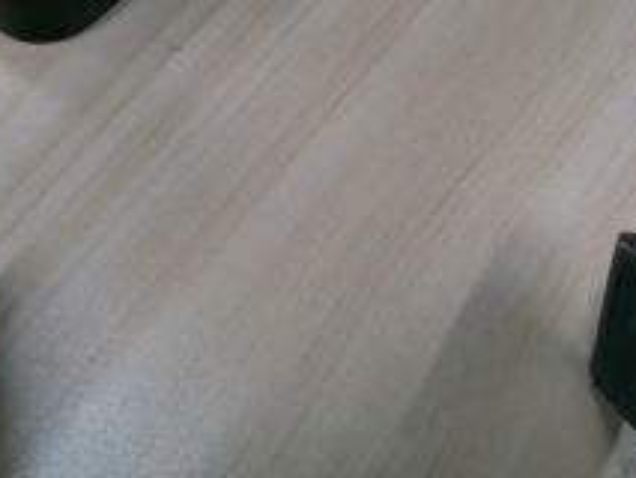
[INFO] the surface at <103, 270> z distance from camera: 10.0 centimetres.
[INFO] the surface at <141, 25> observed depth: 12.1 centimetres.
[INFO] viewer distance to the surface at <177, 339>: 9.7 centimetres.
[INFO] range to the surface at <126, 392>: 9.3 centimetres.
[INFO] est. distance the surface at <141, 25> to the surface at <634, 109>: 9.4 centimetres.
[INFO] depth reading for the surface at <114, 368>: 9.4 centimetres.
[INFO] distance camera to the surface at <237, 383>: 9.6 centimetres.
